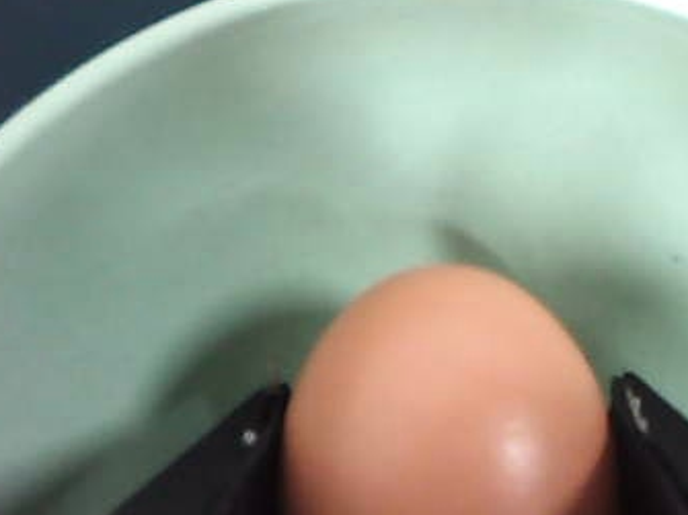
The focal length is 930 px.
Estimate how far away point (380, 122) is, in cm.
12.4
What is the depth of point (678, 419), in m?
0.112
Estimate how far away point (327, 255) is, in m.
0.139
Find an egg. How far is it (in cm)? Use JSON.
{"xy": [452, 489], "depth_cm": 9.3}
